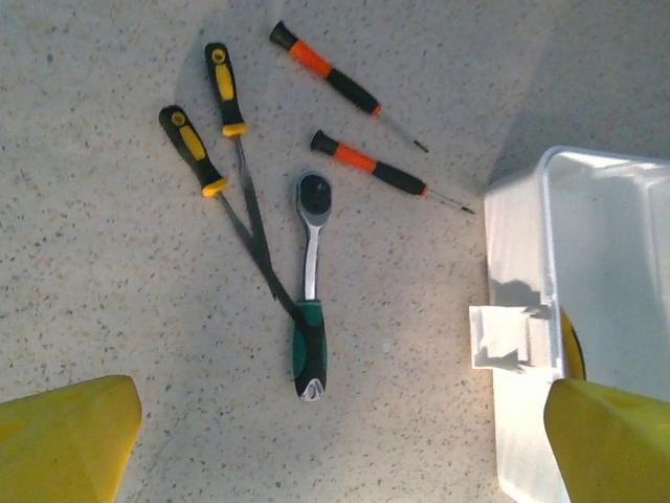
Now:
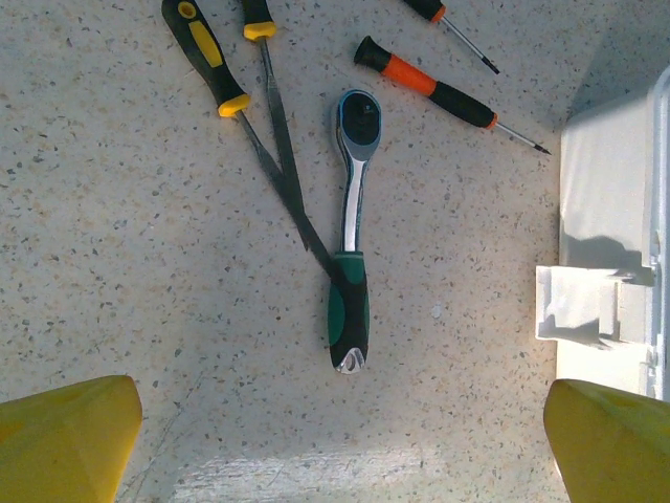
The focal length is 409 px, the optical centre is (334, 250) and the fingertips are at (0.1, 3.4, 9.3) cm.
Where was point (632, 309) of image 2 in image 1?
[538, 339]
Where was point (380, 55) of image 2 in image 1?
[330, 143]
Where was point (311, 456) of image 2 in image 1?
[281, 476]
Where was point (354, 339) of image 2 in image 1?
[314, 371]
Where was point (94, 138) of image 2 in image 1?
[104, 216]
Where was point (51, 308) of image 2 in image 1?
[65, 353]
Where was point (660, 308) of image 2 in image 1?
[556, 337]
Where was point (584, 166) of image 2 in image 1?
[500, 223]
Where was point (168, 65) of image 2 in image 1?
[162, 158]
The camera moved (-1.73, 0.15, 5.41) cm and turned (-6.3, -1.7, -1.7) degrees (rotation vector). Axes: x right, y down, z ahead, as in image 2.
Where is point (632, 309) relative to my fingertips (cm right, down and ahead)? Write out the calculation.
In image 1: (538, 339)
Lens distortion: small
With the camera's turn undone = (538, 339) rotated by (6.3, 1.7, 1.7) degrees = (547, 300)
Shift in x = 547 − 632 = -85 px
Pixels from centre = 547 − 334 = 213 px
Depth = (focal length × move right − pixels from centre × move ahead) ÷ shift = (409 × (-1.73) − 213 × 5.41) ÷ (-85) = (-707.57 − 1152.33) ÷ (-85) = -1859.9 ÷ (-85) = 21.9 cm
Right of the camera ≈ 16.2 cm
Down from the camera ≈ 3.2 cm
Offset = (right, down, depth) − fingertips = (16.2, 3.2, 21.9) − (0.1, 3.4, 9.3) = (16.1, -0.2, 12.6) cm
Would the fingertips close on that exact spot? no
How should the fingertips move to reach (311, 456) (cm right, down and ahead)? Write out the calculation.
In image 1: (281, 476)
Lens distortion: small
With the camera's turn undone = (281, 476) rotated by (6.3, 1.7, 1.7) degrees = (290, 418)
Shift in y = 418 − 456 = -38 px
Pixels from centre = 418 − 250 = 168 px
Depth = (focal length × move down − pixels from centre × move ahead) ÷ shift = (409 × 0.15 − 168 × 5.41) ÷ (-38) = (61.35 − 908.88) ÷ (-38) = -847.53 ÷ (-38) = 22.3 cm
Right of the camera = (x − centre x) × depth ÷ focal length = (311 − 334) × 22.3 ÷ 409 = -1.3 cm
Down from the camera = (y − centre y) × depth ÷ focal length = (456 − 250) × 22.3 ÷ 409 = 11.2 cm
Offset = (right, down, depth) − fingertips = (-1.3, 11.2, 22.3) − (0.1, 3.4, 9.3) = (-1.4, 7.8, 13.0) cm
Would the fingertips close on that exact spot? no
